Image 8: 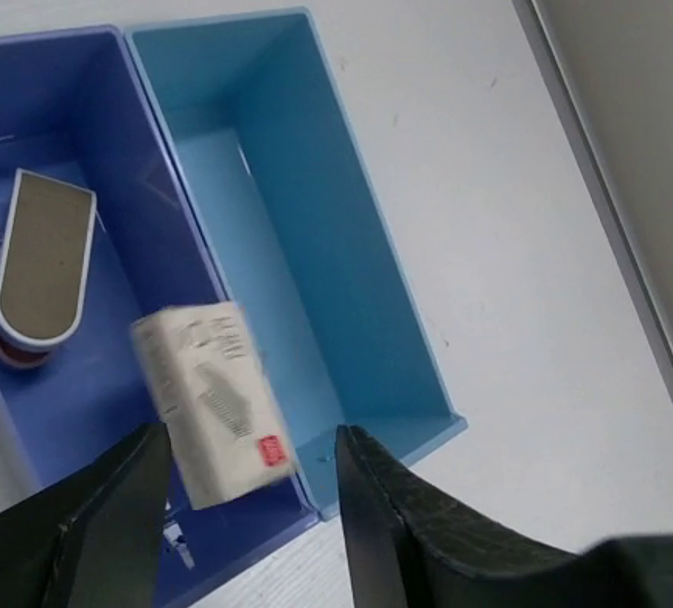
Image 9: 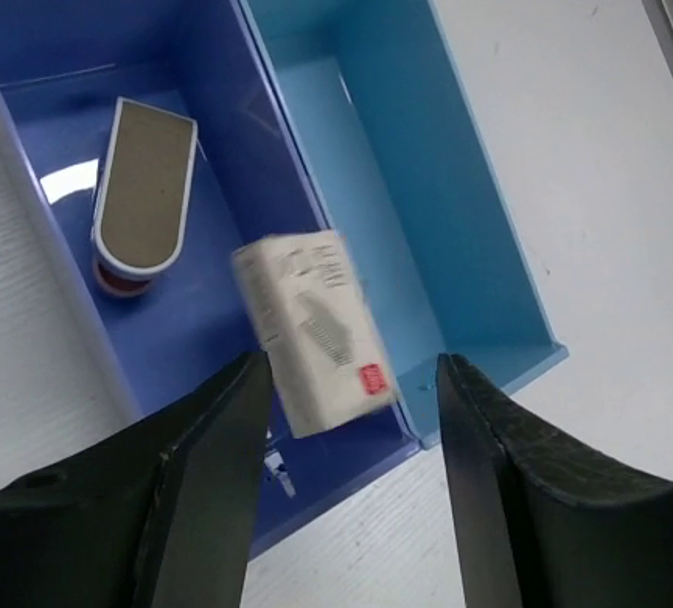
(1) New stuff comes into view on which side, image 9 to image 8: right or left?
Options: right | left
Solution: right
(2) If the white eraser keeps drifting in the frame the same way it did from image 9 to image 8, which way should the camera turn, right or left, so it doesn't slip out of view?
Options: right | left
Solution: left
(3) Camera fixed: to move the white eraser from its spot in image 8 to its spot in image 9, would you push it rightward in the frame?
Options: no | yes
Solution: yes
